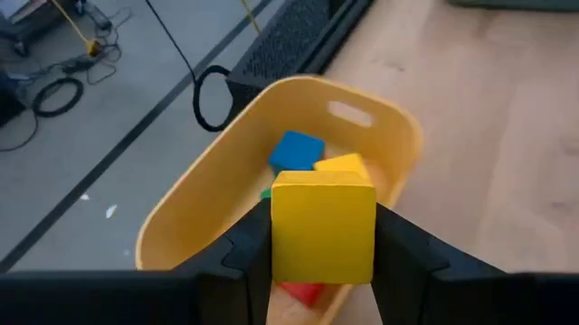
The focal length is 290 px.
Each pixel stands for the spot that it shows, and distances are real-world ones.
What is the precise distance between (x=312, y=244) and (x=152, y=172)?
1.321 meters

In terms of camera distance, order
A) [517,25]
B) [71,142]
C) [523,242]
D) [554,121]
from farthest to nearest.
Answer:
[71,142] → [517,25] → [554,121] → [523,242]

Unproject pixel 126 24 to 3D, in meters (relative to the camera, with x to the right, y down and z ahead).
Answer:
(-1.132, -0.962, 1.982)

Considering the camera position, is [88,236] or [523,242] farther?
[88,236]

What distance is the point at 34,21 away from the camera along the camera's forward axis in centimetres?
197.8

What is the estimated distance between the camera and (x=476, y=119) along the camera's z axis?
22.7cm

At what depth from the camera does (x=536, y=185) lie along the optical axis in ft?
0.631

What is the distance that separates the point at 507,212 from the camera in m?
0.185

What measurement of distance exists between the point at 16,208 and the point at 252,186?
158.6 centimetres

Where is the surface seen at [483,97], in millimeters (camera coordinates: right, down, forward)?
(157, -55, 237)

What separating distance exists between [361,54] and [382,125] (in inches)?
5.24

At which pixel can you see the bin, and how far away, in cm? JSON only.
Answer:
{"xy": [298, 117], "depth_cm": 20.9}

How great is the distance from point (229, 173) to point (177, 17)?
7.071 ft

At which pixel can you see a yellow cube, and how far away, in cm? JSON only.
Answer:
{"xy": [323, 228], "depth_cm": 8.3}

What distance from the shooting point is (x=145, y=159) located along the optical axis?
130.4cm

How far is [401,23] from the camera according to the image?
30.4 centimetres

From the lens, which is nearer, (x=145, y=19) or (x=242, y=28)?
(x=242, y=28)

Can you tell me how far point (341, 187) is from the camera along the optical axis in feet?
0.269

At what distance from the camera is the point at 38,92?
1.695m
